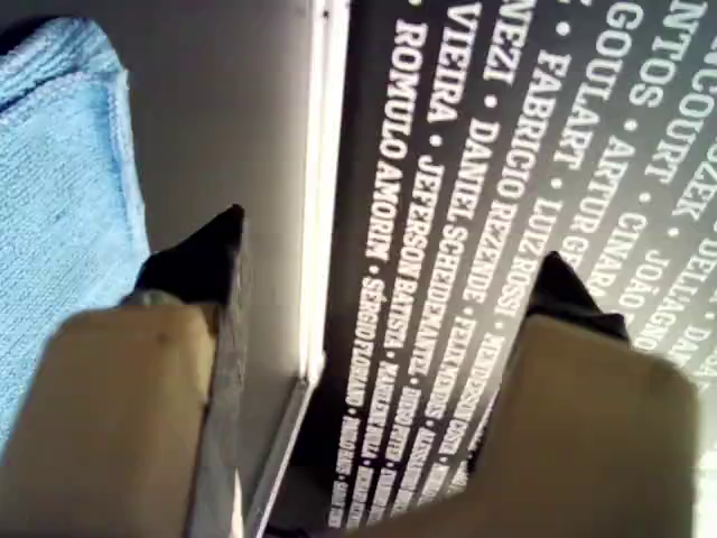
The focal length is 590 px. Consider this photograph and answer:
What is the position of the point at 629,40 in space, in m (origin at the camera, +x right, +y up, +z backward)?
(0.252, 0.201, -0.497)

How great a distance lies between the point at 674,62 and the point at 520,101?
13.0 cm

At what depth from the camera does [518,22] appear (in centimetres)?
51.0

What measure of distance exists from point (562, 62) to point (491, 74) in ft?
0.206

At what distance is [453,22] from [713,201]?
1.029 ft

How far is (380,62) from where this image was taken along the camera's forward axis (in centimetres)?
57.0

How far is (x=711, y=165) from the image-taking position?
0.554 meters

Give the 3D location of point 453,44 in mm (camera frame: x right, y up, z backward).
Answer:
(111, 214, -539)

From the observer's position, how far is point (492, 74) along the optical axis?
54.9 cm

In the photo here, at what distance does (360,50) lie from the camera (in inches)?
22.32

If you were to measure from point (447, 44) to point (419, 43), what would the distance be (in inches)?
1.02

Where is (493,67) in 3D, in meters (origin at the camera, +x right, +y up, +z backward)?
(0.149, 0.194, -0.544)

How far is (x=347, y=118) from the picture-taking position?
62.4cm

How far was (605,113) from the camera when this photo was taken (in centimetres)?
54.7

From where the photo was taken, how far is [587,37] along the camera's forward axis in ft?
1.654

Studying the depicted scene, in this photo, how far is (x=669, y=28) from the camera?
482 mm
